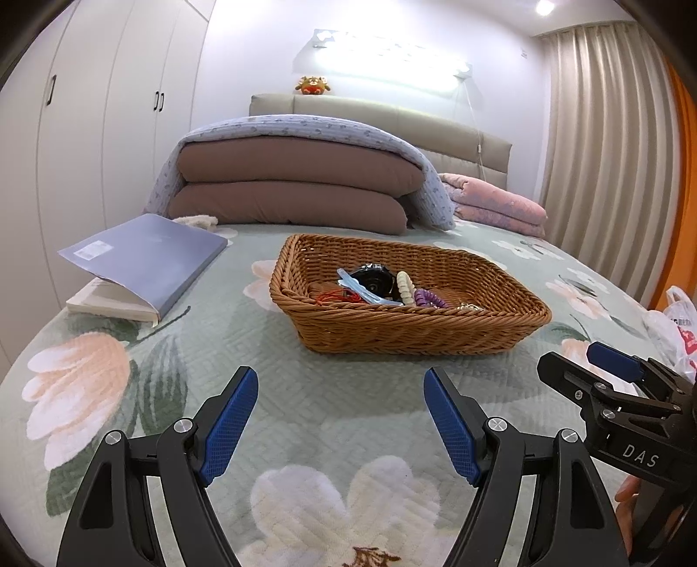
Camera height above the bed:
16.1 cm
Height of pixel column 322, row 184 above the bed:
10.5 cm
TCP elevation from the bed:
6.8 cm
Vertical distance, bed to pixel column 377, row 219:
3.3 cm
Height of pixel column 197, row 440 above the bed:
8.8 cm
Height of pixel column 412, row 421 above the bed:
0.0 cm
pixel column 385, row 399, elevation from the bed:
0.0 cm
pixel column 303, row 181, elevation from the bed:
10.8 cm
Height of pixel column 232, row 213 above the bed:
2.7 cm
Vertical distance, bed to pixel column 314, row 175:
12.4 cm
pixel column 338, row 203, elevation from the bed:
6.3 cm
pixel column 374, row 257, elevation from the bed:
4.3 cm
